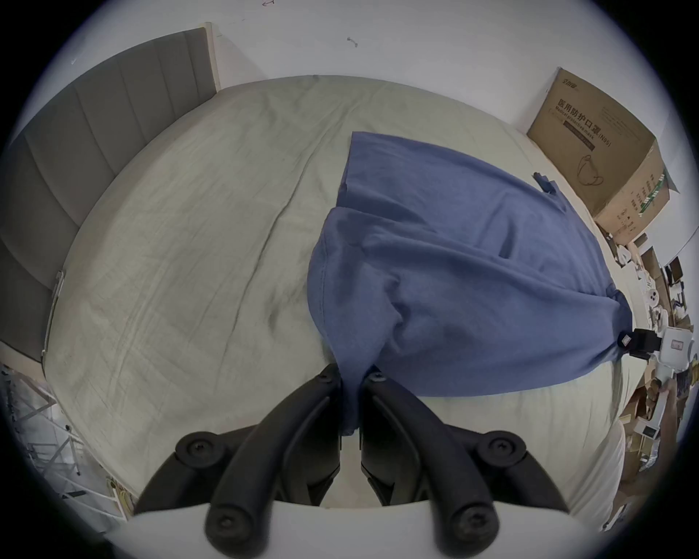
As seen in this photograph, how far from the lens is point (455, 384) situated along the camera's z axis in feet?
0.44

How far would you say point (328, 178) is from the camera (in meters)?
0.22

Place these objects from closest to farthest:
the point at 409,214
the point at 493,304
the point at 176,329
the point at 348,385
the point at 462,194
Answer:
the point at 348,385
the point at 176,329
the point at 493,304
the point at 409,214
the point at 462,194

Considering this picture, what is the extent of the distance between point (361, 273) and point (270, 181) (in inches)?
6.17

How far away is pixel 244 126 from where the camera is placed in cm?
28.4

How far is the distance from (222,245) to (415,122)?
42.8 cm

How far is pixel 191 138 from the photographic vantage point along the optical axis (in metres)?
0.28

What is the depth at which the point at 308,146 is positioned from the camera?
9.73 inches

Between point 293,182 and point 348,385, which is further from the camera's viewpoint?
point 293,182

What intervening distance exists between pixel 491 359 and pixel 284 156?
322 millimetres

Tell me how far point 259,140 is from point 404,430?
371 millimetres

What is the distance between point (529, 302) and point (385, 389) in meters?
0.19

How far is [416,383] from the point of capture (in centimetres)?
13.2

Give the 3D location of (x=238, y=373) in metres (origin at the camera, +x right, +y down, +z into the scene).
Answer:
(-0.078, 0.065, 0.123)

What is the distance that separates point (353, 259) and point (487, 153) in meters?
0.42

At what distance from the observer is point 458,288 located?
6.42 inches

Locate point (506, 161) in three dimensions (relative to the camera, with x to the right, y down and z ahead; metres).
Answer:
(0.352, -0.267, 0.326)

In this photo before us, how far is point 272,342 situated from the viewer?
13.6cm

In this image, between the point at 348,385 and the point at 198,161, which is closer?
the point at 348,385

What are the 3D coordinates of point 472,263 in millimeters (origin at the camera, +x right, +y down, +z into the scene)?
(110, -15, 166)

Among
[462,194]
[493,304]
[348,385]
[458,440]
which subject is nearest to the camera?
[458,440]

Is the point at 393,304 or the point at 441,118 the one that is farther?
the point at 441,118

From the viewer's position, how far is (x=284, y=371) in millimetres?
128
